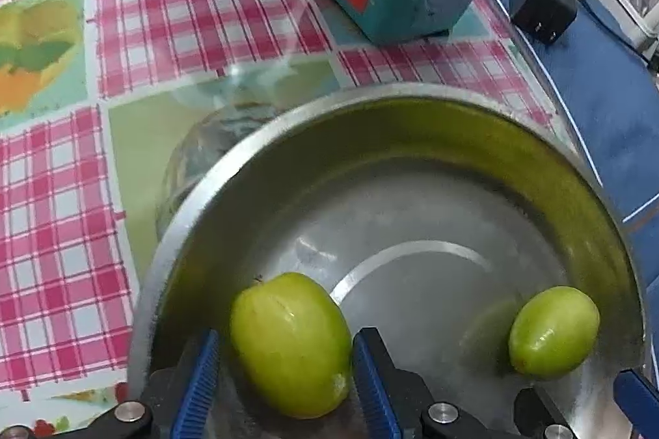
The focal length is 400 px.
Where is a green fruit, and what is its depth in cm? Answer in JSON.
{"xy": [291, 335], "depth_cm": 11.8}
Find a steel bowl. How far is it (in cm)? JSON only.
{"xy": [431, 209], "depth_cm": 17.3}
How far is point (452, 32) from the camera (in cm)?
21.2
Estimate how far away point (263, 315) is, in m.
0.121
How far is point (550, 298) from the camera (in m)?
0.136
